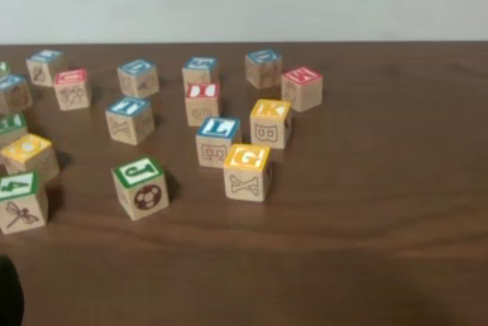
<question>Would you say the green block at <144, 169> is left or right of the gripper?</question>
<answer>left</answer>
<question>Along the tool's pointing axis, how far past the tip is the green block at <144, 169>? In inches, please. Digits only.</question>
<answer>9.1</answer>
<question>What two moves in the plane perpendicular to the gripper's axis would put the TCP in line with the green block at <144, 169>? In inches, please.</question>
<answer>3.2 to the left, 4.4 down</answer>
